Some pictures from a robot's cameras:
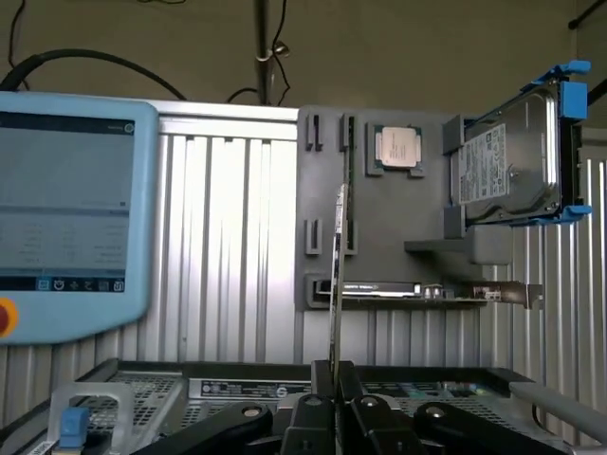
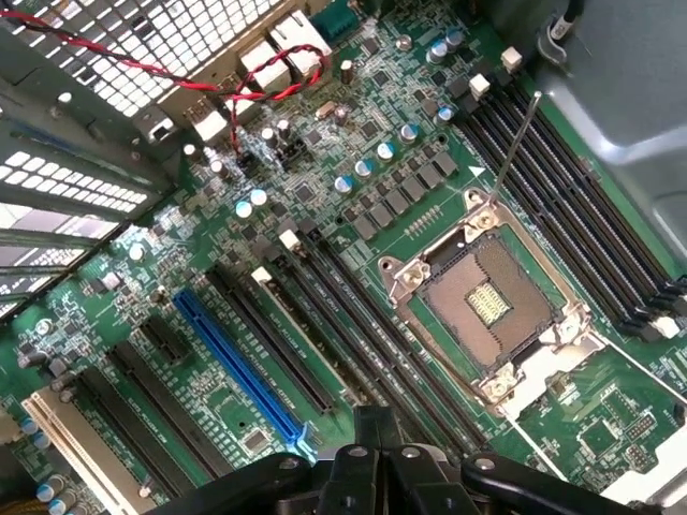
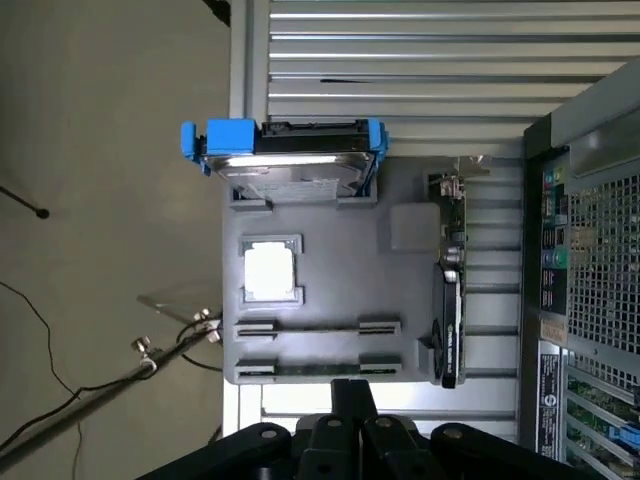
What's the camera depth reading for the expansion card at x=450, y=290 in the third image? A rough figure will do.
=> About 0.28 m
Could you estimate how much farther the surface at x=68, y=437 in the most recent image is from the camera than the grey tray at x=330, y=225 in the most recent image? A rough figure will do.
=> About 0.86 m
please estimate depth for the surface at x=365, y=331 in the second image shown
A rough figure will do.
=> About 0.21 m
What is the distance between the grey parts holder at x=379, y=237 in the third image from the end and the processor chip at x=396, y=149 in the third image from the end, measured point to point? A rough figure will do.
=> About 0.09 m
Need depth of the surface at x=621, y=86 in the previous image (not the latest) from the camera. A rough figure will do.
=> About 0.18 m
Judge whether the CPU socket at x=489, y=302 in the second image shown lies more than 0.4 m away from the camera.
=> Nope
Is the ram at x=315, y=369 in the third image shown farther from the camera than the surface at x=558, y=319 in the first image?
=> Nope
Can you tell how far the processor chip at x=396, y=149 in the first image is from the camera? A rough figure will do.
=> About 0.39 m
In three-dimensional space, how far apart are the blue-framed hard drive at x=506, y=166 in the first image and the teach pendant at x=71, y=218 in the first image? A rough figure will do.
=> About 0.39 m
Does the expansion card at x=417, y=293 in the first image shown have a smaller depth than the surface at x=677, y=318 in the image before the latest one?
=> Nope
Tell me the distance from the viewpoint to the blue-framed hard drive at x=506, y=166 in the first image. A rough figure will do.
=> About 0.31 m
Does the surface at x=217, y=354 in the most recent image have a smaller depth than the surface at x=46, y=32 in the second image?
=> Nope
